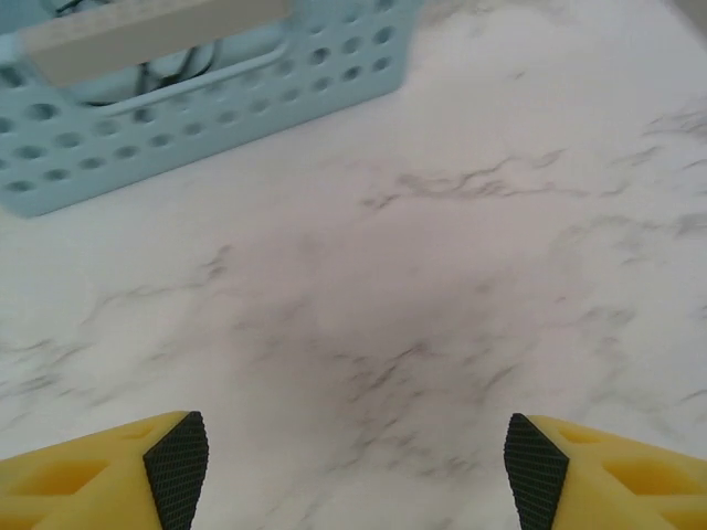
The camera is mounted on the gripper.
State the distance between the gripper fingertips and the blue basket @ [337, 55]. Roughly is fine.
The distance from the fingertips to the blue basket is 14 centimetres.
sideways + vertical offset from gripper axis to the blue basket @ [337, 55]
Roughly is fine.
To line the gripper up with the blue basket @ [337, 55] in its own frame, it should move 1 centimetre left and 7 centimetres up.
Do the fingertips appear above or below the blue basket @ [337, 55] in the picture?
The fingertips appear below the blue basket @ [337, 55] in the picture.
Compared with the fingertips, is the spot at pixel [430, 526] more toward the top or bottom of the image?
The spot at pixel [430, 526] is closer to the bottom edge than the fingertips.
